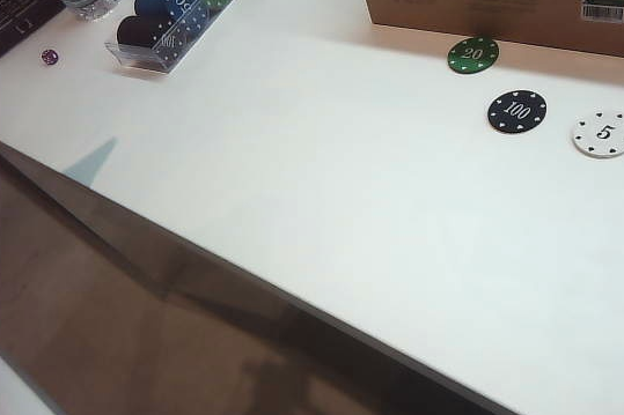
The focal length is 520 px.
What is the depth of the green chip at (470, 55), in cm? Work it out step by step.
Actual span ≈ 3.8 cm
Endpoints: (448, 61), (498, 49)
Span in the image = √((498 - 448)² + (61 - 49)²) = 51 px
Distance = focal length × actual span / span in the image = 520 × 3.8 / 51 = 38.7 cm
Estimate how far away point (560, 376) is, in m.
0.266
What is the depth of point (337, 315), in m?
0.320
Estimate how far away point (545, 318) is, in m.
0.283
